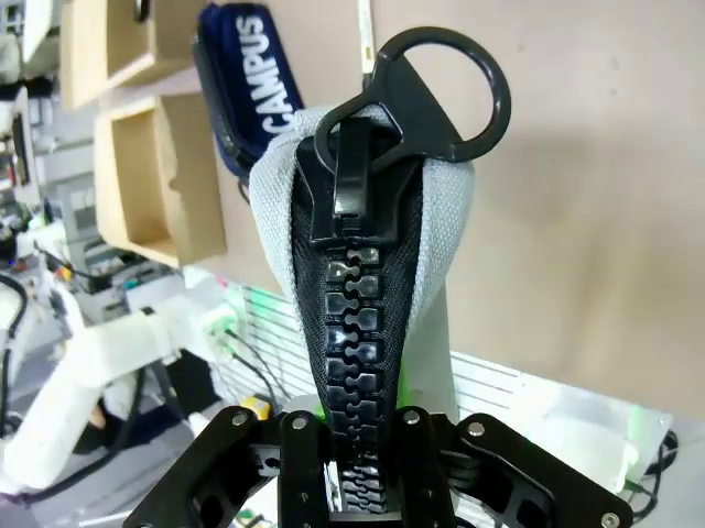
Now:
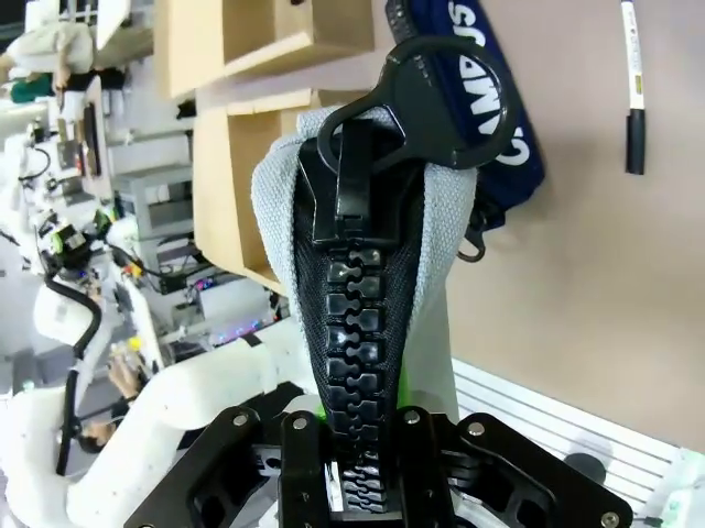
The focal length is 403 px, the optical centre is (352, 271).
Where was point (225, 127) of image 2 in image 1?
[109, 130]
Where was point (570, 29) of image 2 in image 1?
[326, 22]
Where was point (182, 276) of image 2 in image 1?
[108, 276]
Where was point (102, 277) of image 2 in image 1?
[38, 285]
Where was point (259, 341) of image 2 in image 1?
[152, 310]
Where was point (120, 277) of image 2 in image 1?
[53, 282]
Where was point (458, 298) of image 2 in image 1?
hidden
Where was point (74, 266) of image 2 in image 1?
[3, 256]
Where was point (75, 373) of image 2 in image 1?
[8, 350]
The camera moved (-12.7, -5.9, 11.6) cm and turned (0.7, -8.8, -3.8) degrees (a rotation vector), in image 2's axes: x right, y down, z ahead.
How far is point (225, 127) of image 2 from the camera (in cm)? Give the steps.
In image 1: (109, 130)
Lens distortion: too large to triangulate
Estimated depth ≈ 49.4 cm
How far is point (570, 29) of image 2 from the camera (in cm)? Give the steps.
In image 1: (326, 22)
Lens distortion: too large to triangulate
Estimated depth ≈ 24.6 cm
